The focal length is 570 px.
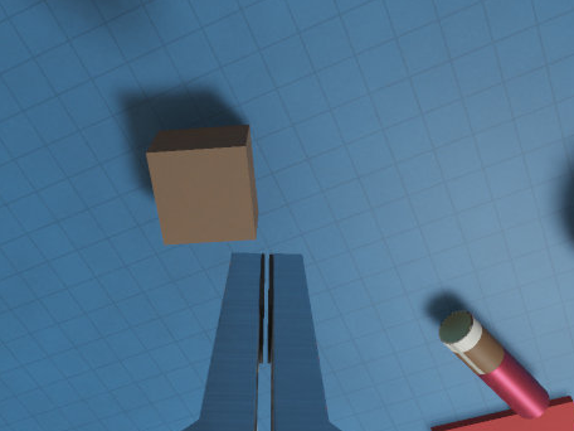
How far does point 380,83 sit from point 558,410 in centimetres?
15.3

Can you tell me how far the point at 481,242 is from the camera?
19.7 cm

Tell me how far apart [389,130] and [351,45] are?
0.029 m

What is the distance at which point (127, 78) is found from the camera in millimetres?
169

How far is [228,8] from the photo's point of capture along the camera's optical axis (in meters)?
0.159

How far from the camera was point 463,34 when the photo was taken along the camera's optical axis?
6.43 inches

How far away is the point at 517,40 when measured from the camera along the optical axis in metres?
0.164

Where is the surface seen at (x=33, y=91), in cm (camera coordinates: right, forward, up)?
(-7.8, 17.1, 3.8)

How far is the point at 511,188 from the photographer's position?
187 mm

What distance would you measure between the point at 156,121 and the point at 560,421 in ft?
0.644

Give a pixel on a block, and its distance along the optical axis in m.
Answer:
(204, 184), 0.166 m

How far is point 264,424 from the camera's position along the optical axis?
240mm

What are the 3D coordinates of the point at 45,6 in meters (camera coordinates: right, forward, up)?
(-0.069, 0.159, 0.060)

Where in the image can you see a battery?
[494, 364]

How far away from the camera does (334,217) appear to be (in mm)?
192
